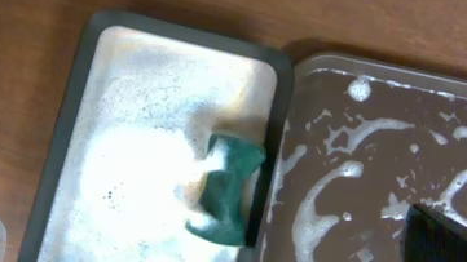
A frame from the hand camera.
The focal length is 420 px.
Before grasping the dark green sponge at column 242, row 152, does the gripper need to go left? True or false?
False.
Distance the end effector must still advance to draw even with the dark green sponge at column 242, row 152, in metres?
Still 0.225m.
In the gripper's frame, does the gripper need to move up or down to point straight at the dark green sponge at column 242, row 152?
Shift down.
